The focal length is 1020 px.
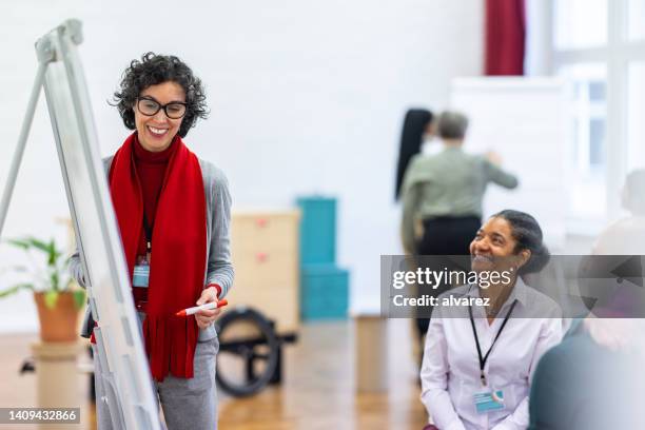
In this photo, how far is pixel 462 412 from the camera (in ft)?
8.20

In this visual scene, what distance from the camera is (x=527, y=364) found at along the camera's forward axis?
2436 millimetres

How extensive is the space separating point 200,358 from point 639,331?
969mm

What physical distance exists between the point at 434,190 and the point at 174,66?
2997 mm

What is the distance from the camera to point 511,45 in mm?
8148

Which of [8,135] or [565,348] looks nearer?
[565,348]

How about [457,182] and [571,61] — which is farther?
[571,61]

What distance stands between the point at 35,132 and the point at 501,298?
17.1 feet

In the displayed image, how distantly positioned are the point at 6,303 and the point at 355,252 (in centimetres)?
270

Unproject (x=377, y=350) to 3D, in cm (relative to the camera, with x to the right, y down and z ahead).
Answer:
(29, 71, 533)

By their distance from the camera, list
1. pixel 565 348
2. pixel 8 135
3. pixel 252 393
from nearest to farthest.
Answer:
pixel 565 348 → pixel 252 393 → pixel 8 135

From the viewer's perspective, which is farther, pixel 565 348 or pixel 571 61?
pixel 571 61

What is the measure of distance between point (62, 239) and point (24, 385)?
2121 millimetres

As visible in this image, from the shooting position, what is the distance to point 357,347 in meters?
5.33

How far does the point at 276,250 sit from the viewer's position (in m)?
6.25

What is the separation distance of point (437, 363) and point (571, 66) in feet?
19.3

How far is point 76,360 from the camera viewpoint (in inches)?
177

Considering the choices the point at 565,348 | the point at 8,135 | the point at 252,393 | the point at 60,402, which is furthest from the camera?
the point at 8,135

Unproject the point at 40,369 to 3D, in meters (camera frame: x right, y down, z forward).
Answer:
(-1.23, 0.68, 4.46)

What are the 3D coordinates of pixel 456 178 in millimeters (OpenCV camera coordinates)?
(661, -179, 5012)

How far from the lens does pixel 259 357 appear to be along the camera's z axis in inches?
210

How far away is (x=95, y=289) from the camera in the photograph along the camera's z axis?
2109mm

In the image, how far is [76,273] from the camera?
2.28m
